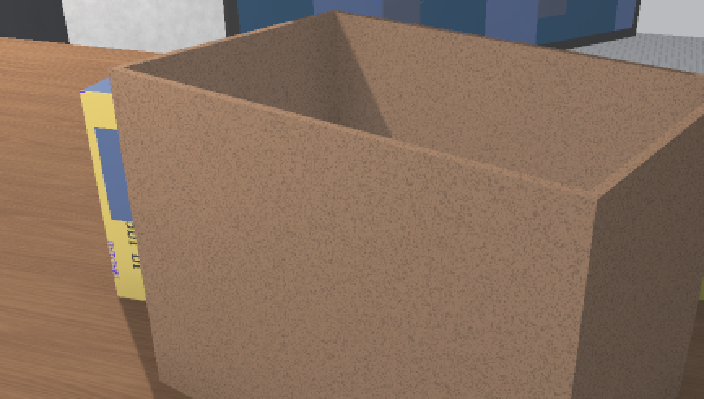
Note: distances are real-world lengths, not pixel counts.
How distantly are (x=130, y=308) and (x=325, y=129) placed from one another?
1.117 feet

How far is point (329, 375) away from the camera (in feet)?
1.491

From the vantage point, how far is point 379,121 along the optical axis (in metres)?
0.626

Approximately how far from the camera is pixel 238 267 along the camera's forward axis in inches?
18.63

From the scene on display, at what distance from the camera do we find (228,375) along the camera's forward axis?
20.44 inches

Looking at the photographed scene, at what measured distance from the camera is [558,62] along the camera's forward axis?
516 mm

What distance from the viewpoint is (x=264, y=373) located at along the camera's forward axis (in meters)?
0.494

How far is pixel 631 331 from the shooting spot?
0.402 metres

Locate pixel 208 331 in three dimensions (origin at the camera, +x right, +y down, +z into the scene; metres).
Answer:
(-0.089, 0.082, 0.516)

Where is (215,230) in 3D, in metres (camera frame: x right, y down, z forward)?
(-0.077, 0.018, 0.475)

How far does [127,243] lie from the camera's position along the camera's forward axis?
65.5 cm

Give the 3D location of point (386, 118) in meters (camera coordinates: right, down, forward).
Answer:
(0.026, -0.061, 0.621)

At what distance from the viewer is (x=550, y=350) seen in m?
0.350
